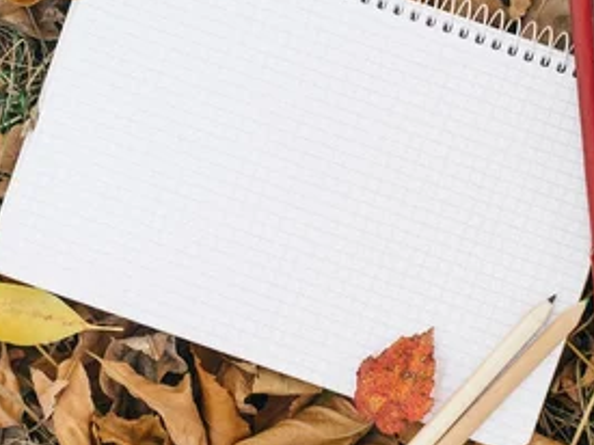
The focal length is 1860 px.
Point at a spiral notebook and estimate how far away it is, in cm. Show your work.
Position in the image: (299, 163)
Endpoints: (44, 89), (584, 249)
Apparent size = √((584 − 44)² + (249 − 89)²) = 563 px
True size ≈ 23.1 cm
Distance from the camera = focal length × true size ÷ apparent size = 1860 × 23.1 ÷ 563 = 76.3 cm
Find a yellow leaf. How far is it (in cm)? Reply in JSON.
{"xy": [5, 312], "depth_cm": 76.6}
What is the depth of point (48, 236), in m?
0.769
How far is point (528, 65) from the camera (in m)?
0.753
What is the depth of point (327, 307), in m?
0.764
